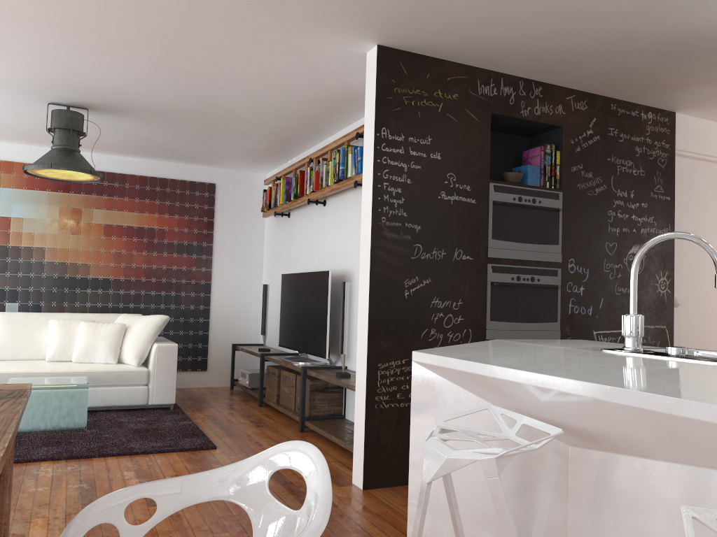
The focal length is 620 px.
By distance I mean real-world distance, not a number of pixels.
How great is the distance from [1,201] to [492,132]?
4.89m

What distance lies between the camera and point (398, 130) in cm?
358

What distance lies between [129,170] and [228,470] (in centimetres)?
585

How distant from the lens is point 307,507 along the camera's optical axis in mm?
1290

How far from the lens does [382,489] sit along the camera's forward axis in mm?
3435

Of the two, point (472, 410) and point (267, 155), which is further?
point (267, 155)

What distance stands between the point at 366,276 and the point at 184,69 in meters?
1.86

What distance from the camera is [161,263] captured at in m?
6.84

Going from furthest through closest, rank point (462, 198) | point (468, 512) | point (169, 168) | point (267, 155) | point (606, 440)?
point (169, 168) → point (267, 155) → point (462, 198) → point (468, 512) → point (606, 440)

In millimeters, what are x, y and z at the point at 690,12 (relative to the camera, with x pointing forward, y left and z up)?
(3034, -1623, 1254)

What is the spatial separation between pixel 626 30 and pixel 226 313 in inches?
203

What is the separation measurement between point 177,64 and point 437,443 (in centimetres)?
327

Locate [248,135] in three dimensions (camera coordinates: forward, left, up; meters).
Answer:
(5.66, 1.01, 1.21)

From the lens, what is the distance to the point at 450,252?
370 centimetres

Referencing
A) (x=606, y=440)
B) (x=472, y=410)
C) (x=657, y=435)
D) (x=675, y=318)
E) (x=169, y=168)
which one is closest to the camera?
(x=657, y=435)

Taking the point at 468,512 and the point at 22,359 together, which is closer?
the point at 468,512

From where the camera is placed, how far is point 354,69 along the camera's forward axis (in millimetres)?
3939

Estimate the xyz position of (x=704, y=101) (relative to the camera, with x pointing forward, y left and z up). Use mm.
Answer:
(4310, -2403, 1164)

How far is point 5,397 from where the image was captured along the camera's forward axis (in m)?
1.78

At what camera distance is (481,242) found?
3.80m

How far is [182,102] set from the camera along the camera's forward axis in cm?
473

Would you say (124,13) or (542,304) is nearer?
(124,13)

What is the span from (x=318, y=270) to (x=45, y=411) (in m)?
2.47
